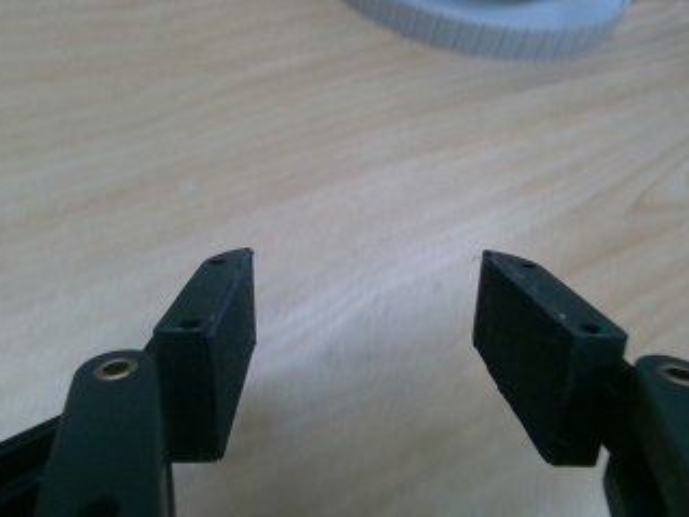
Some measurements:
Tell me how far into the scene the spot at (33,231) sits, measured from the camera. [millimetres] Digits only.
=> 134
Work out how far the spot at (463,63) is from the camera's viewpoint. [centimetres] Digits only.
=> 21.8
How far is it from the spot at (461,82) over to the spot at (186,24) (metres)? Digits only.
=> 0.127
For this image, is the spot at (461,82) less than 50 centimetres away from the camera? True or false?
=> true
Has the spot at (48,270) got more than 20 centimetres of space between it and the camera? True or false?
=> false
